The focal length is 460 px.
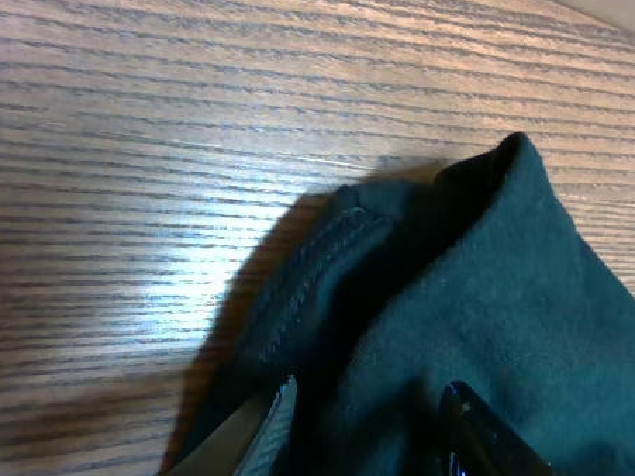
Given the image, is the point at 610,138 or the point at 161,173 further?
the point at 610,138

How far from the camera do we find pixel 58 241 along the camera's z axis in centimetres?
11.4

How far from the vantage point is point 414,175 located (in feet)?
0.502

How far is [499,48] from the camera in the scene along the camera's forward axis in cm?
17.3

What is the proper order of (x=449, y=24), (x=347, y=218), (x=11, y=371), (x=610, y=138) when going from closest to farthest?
(x=11, y=371)
(x=347, y=218)
(x=449, y=24)
(x=610, y=138)

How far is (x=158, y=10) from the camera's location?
12.7 cm

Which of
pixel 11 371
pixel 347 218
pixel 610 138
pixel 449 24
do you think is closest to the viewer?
pixel 11 371

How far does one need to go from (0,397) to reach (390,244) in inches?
3.91

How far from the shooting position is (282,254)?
13.4 cm

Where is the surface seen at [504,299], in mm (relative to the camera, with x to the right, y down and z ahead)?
(52, 17, 123)

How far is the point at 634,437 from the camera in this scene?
15.2 centimetres

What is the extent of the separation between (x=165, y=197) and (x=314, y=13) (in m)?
0.074

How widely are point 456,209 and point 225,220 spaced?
7.1 centimetres

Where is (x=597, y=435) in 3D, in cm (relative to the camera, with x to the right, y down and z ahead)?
(9.5, 6.7, 14.4)

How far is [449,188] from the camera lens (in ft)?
0.478

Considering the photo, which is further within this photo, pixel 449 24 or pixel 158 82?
pixel 449 24

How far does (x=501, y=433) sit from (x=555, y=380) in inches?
2.93

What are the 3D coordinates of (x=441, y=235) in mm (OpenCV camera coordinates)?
(38, -1, 137)

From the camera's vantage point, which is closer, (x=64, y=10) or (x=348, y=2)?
(x=64, y=10)

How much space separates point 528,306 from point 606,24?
15.8cm

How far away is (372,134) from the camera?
0.486 ft

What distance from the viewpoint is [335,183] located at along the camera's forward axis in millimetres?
142

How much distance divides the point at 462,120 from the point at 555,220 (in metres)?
0.055
